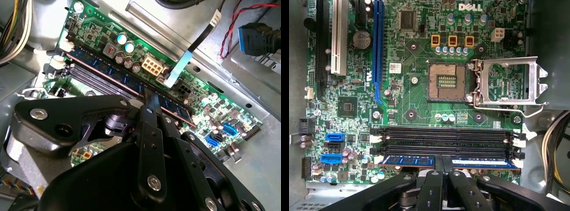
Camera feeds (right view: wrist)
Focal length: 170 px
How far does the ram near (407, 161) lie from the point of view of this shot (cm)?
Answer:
About 17.7 cm.
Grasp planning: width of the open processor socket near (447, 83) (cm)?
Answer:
About 4.0 cm, judging by the image.
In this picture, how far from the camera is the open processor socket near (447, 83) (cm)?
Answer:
19.2 cm, roughly.
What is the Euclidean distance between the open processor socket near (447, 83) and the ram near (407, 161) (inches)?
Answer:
Looks like 3.7 in.
